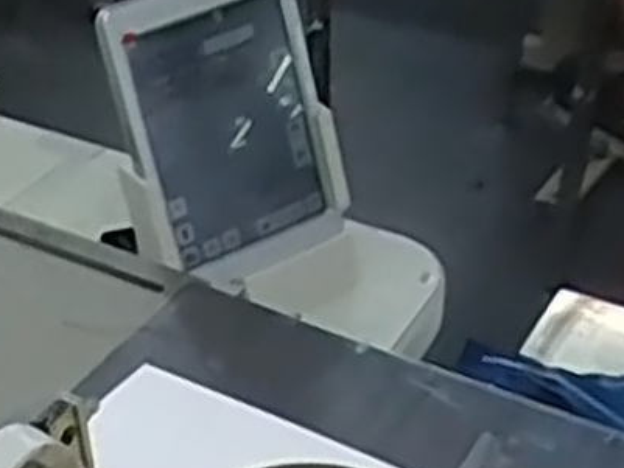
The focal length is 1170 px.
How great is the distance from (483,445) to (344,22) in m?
1.950

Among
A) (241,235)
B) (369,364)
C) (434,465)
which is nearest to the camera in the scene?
(434,465)

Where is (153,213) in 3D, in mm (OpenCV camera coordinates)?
(-111, -14, 814)

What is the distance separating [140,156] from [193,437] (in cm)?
23.2

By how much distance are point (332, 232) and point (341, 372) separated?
255 mm

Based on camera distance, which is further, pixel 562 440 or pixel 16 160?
pixel 16 160

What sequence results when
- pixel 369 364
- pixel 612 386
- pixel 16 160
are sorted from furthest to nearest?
pixel 16 160, pixel 612 386, pixel 369 364

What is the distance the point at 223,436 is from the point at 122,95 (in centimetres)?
26.0

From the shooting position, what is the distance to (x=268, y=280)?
854mm

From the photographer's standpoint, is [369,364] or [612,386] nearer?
[369,364]

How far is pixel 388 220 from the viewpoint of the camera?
238.3cm

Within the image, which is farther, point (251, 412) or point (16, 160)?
point (16, 160)

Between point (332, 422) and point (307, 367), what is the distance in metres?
0.043

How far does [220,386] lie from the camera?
0.629 metres

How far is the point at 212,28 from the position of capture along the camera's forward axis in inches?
31.64

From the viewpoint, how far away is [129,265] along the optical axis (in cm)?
74.5

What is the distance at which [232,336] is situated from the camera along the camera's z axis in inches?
26.11

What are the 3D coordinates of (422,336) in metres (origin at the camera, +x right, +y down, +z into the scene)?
(0.083, 0.078, 0.897)

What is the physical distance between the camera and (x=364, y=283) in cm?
87.9

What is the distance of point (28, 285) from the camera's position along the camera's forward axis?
2.318 feet

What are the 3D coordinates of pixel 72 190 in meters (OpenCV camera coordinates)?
(-0.219, -0.040, 1.055)

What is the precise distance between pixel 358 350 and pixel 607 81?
1.788m

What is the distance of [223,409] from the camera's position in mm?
631
